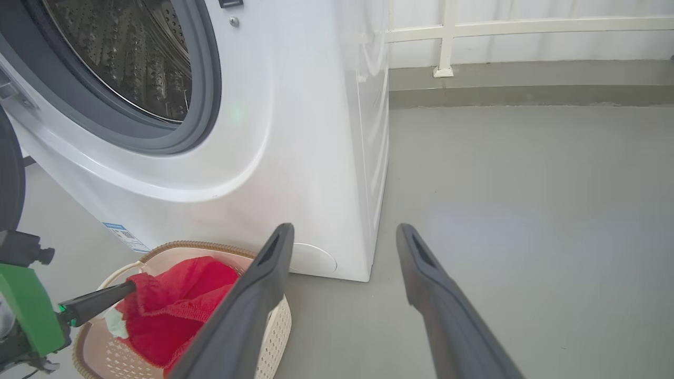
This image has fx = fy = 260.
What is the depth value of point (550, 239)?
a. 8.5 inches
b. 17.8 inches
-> b
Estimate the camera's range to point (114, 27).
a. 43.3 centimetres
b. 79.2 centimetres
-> a
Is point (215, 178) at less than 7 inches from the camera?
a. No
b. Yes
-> a
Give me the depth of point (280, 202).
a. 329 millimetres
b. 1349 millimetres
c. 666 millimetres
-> a
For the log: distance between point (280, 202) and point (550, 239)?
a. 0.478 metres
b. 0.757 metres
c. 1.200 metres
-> a
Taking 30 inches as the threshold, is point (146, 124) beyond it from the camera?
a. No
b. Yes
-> a
